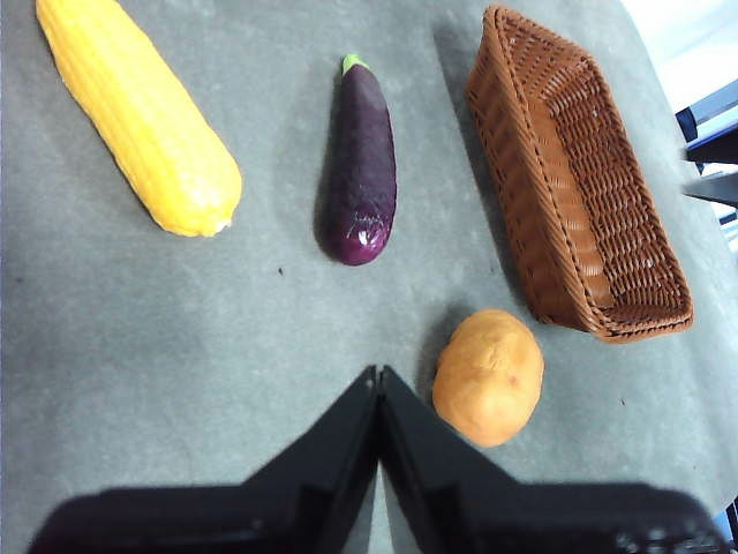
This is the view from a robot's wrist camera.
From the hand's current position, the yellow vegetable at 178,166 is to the left.
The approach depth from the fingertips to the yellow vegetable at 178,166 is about 11.6cm.
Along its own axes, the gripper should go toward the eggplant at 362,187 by 0.9cm to the left and 1.5cm up.
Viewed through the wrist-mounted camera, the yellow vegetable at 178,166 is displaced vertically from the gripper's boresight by 3.7cm up.
